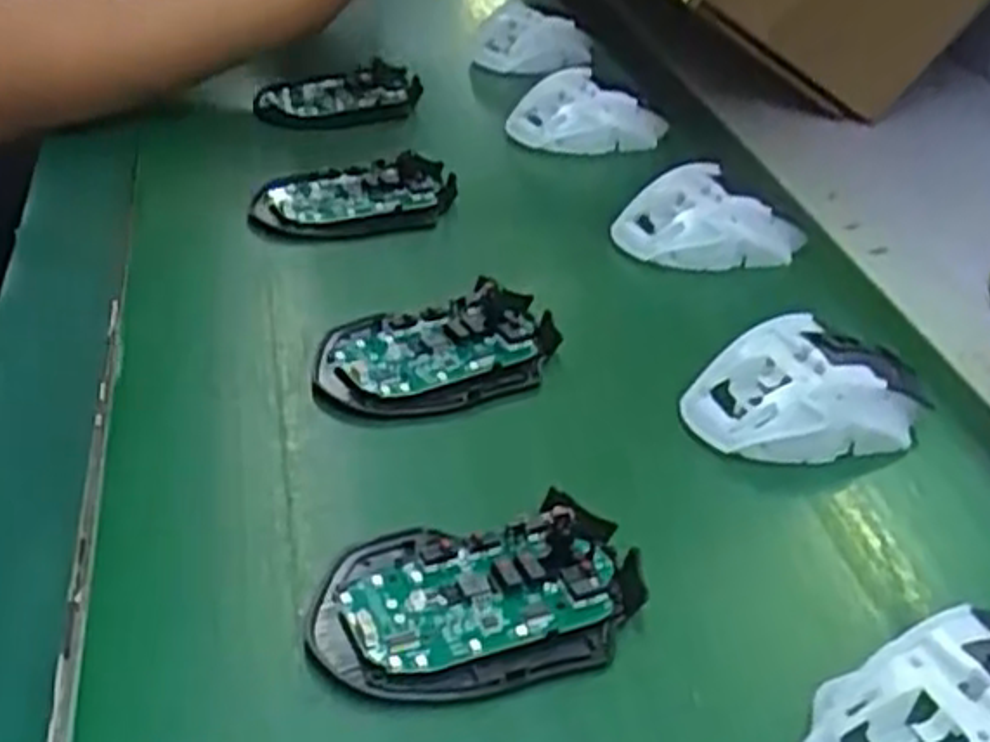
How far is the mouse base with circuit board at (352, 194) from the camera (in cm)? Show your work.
Opposite edges: (247, 214), (457, 182)
Actual size ≈ 11.9 cm
Size in the image = sqrt((457 - 247)^2 + (214 - 182)^2) = 212 px
Focal length ≈ 1120 px
Depth = focal length * actual size / size in the image = 1120 * 11.9 / 212 = 62.9 cm
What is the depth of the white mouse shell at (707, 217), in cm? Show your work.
Opposite edges: (609, 233), (804, 233)
Actual size ≈ 10.9 cm
Size in the image = 804 - 609 = 195 px
Depth = focal length * actual size / size in the image = 1120 * 10.9 / 195 = 62.6 cm
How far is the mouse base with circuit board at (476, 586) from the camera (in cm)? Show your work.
Opposite edges: (303, 643), (639, 555)
Actual size ≈ 12.0 cm
Size in the image = sqrt((639 - 303)^2 + (643 - 555)^2) = 347 px
Depth = focal length * actual size / size in the image = 1120 * 12.0 / 347 = 38.7 cm
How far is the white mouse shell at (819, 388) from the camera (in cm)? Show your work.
Opposite edges: (678, 404), (930, 404)
Actual size ≈ 11.2 cm
Size in the image = 930 - 678 = 252 px
Depth = focal length * actual size / size in the image = 1120 * 11.2 / 252 = 49.8 cm
